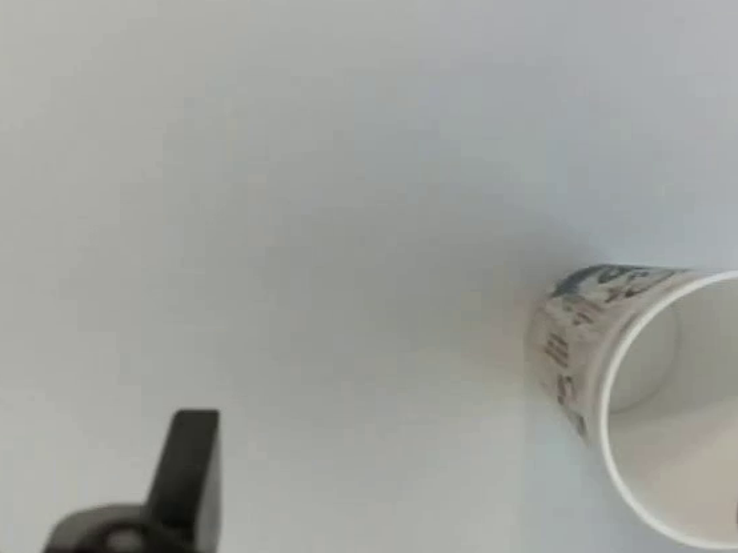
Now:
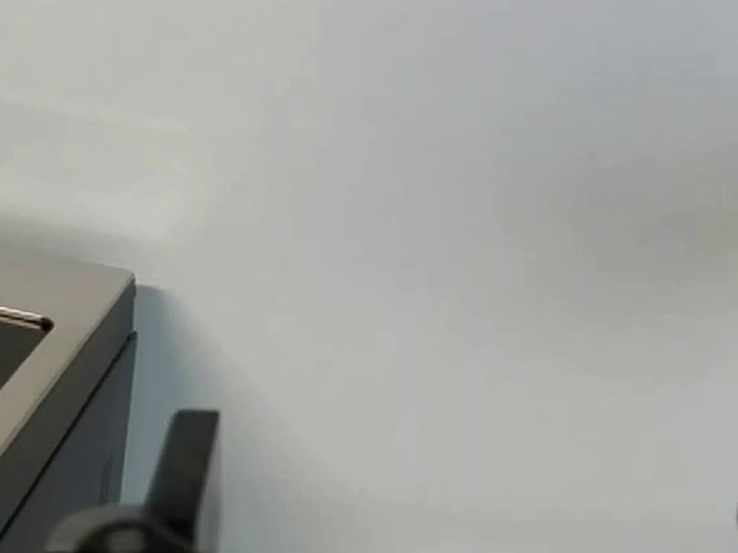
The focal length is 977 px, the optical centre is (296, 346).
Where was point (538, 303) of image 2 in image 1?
[245, 374]
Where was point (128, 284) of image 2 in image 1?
out of view
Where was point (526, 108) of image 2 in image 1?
[264, 154]
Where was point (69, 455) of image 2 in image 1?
out of view
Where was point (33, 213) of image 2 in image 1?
out of view
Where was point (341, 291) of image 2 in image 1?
[26, 319]
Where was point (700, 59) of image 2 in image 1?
[442, 143]
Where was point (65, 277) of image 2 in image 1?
out of view
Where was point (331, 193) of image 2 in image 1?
[34, 202]
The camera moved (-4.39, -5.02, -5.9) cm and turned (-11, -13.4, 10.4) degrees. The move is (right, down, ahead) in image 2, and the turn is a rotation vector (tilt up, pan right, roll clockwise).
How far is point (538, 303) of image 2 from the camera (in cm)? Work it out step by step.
In image 1: (245, 374)
Lens distortion: small
With the camera's turn undone = (245, 374) rotated by (11, 13.4, -10.4) degrees = (464, 172)
Disparity in y = 172 - 303 = -131 px
Pixels from centre = 172 - 346 = -174 px
Depth = (focal length * move down - pixels from centre * move ahead) / disparity = (977 * (-5.02) - (-174) * (-5.9)) / (-131) = (-4904.54 - 1026.6) / (-131) = -5931.14 / (-131) = 45.3 cm
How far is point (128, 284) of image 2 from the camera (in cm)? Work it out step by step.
In image 1: out of view, so can't triangulate
Depth ≈ 42.5 cm
